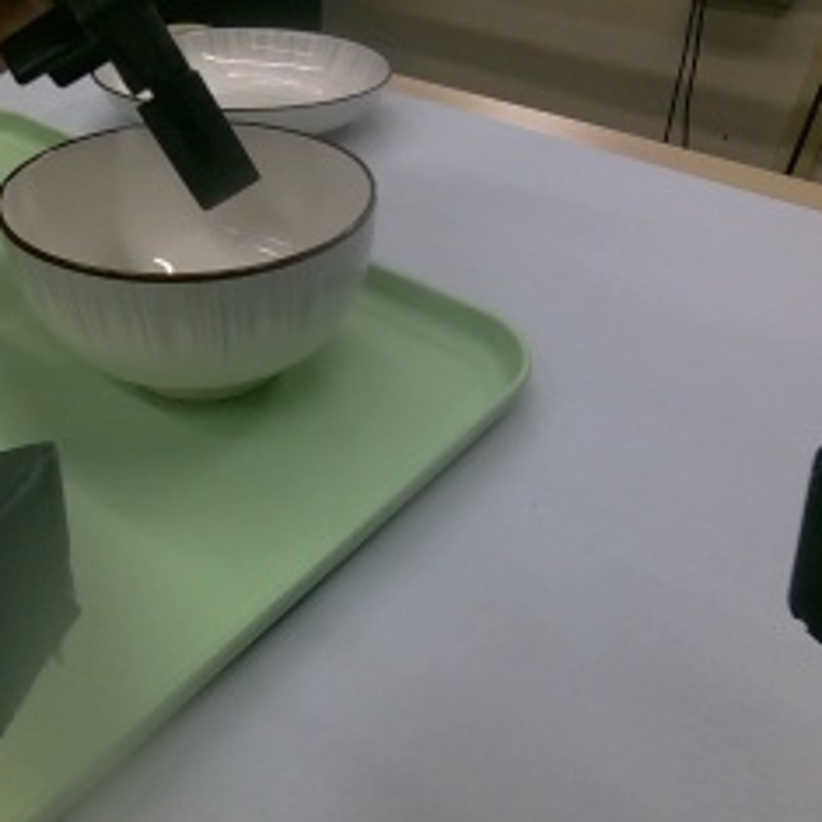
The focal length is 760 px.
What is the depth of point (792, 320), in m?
0.310
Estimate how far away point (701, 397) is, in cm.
26.9
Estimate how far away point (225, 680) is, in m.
0.180
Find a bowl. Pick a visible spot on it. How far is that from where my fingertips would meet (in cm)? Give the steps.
Where the fingertips would meet: at (422, 463), depth ~ 11.2 cm
Bowl: at (190, 295), depth ~ 19.9 cm
Forward = object depth - fingertip depth = 19.9 - 11.2 = 8.7 cm
Right of the fingertips ~ -5.4 cm
Down from the fingertips ~ -3.9 cm
Distance = sqrt(forward**2 + right**2 + down**2) = sqrt(8.7**2 + (-5.4)**2 + (-3.9)**2) = 11.0 cm
